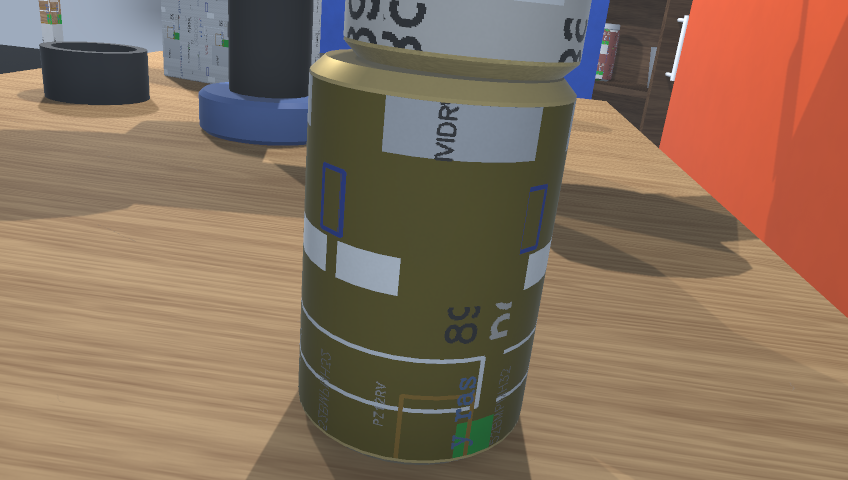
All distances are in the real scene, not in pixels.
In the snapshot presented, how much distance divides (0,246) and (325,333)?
208 millimetres

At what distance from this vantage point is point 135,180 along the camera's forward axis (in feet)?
1.354

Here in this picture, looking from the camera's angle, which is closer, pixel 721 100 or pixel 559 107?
pixel 559 107

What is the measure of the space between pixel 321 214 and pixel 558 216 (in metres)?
0.281

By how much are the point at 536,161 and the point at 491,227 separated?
0.065ft

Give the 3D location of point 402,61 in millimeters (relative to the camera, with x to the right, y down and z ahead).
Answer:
(-5, -43, 158)

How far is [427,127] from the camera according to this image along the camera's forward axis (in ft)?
0.494

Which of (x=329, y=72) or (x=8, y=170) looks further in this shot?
(x=8, y=170)

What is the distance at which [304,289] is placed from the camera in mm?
191

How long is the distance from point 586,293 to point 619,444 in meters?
0.117

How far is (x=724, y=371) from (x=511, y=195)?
5.96 inches

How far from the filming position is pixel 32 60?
4.792 metres

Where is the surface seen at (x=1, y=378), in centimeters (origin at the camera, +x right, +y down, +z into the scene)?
(-13.5, 4.4, 20.8)

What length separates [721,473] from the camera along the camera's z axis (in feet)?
0.653

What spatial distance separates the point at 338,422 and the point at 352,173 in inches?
2.90

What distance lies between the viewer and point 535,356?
0.835 ft

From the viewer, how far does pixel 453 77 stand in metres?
0.153

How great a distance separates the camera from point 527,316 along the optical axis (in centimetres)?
18.4

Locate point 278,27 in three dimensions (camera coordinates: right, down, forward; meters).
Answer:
(-0.117, -0.171, 0.523)

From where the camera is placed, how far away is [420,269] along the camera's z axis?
0.163 m

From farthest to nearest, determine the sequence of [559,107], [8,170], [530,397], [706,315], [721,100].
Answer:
1. [721,100]
2. [8,170]
3. [706,315]
4. [530,397]
5. [559,107]

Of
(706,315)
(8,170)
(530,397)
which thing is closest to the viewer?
(530,397)

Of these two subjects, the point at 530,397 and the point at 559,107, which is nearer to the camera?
the point at 559,107
